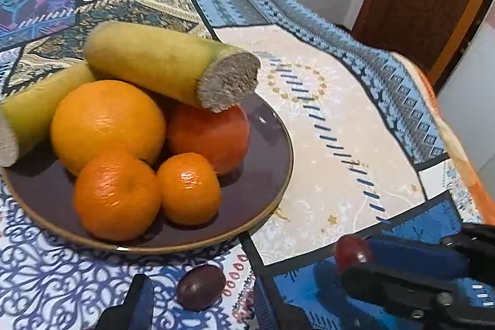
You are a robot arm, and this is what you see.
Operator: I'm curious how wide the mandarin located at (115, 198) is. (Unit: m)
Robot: 0.037 metres
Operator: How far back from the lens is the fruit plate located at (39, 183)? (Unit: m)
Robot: 0.142 metres
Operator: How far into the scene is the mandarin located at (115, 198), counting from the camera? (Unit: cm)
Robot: 11.0 centimetres
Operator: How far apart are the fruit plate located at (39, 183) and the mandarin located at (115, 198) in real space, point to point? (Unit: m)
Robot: 0.065 metres
